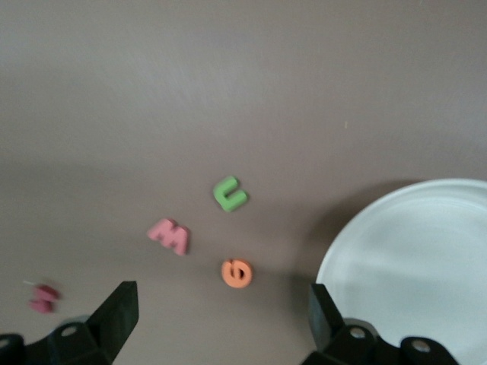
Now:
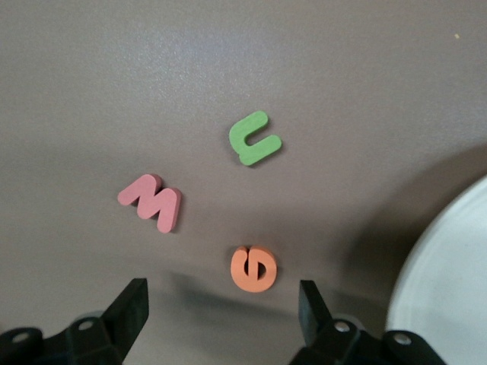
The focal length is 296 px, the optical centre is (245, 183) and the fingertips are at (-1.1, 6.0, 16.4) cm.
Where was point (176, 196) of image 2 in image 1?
[185, 231]
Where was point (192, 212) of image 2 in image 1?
[196, 240]
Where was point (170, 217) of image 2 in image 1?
[182, 244]
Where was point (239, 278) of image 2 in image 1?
[228, 279]
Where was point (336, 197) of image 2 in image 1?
[284, 226]
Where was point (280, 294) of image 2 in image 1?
[255, 287]
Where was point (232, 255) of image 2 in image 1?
[222, 265]
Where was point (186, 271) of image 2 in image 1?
[194, 278]
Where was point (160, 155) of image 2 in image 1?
[172, 206]
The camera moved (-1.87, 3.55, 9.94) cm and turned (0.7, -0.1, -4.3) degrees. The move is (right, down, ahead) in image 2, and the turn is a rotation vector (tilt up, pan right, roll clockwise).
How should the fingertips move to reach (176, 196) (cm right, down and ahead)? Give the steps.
Same point in image 1: (185, 231)
Lens distortion: small
With the camera's turn undone = (185, 231) rotated by (-0.7, 0.1, 4.3) degrees = (182, 230)
Parallax in y = 230 - 196 = 34 px
Pixels from centre = 230 - 183 = 47 px
Depth = (focal length * move down - pixels from centre * move ahead) / parallax = (296 * 3.55 - 47 * 9.94) / 34 = (1050.8 - 467.18) / 34 = 583.62 / 34 = 17.2 cm
Right of the camera = (x - centre x) * depth / focal length = (176 - 245) * 17.2 / 296 = -4.0 cm
Down from the camera = (y - centre y) * depth / focal length = (196 - 183) * 17.2 / 296 = 0.8 cm
From the fingertips = (right, down, depth) - fingertips = (-4.0, 0.8, 17.2) - (-1.1, 6.0, 16.4) = (-2.9, -5.2, 0.8) cm
Between the fingers? no
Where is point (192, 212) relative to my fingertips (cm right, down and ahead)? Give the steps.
Same point in image 1: (196, 240)
Lens distortion: small
With the camera's turn undone = (196, 240) rotated by (-0.7, 0.1, 4.3) degrees = (192, 240)
Parallax in y = 240 - 212 = 28 px
Pixels from centre = 240 - 183 = 57 px
Depth = (focal length * move down - pixels from centre * move ahead) / parallax = (296 * 3.55 - 57 * 9.94) / 28 = (1050.8 - 566.58) / 28 = 484.22 / 28 = 17.3 cm
Right of the camera = (x - centre x) * depth / focal length = (192 - 245) * 17.3 / 296 = -3.1 cm
Down from the camera = (y - centre y) * depth / focal length = (212 - 183) * 17.3 / 296 = 1.7 cm
From the fingertips = (right, down, depth) - fingertips = (-3.1, 1.7, 17.3) - (-1.1, 6.0, 16.4) = (-2.0, -4.3, 0.9) cm
Between the fingers? no
